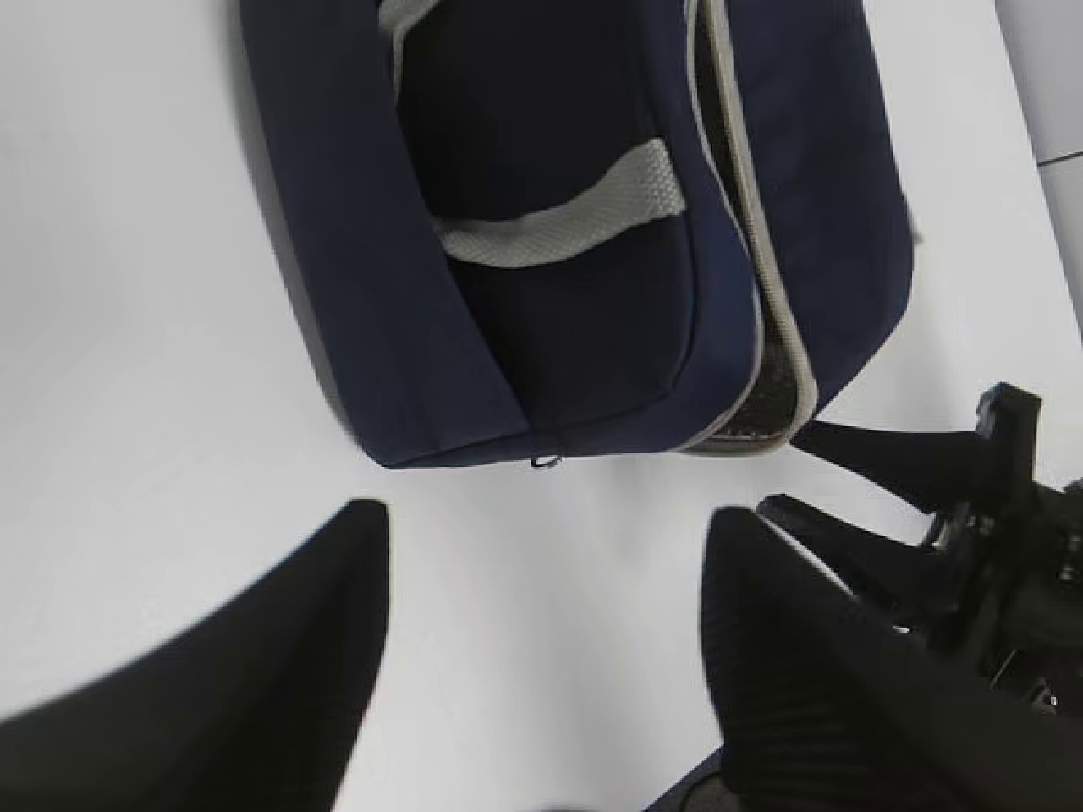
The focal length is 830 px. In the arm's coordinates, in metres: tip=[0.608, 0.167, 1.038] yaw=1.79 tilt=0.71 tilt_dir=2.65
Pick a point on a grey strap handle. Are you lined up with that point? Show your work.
Grey strap handle: pixel (559, 217)
Going straight down, the gripper lands at: (237, 530)
Error right in the picture ≈ 0.062 m
Error up in the picture ≈ 0.100 m
Picture right, in the arm's axes = (cos(yaw), sin(yaw)) = (cos(1.79), sin(1.79)) = (-0.217, 0.976)
Picture up, in the arm's axes = (-sin(yaw), cos(yaw)) = (-0.976, -0.217)
Move = error right × picture right + error up × picture up = 0.062 × (-0.217, 0.976) + 0.100 × (-0.976, -0.217) = (-0.111, 0.039) m
Target = tip + move = (0.608, 0.167) + (-0.111, 0.039) = (0.497, 0.206) m
Length of the move = √((-0.111)² + 0.039²) = 0.118 m
Lined up (within 0.02 m)? 0.118 ≥ 0.02, so no
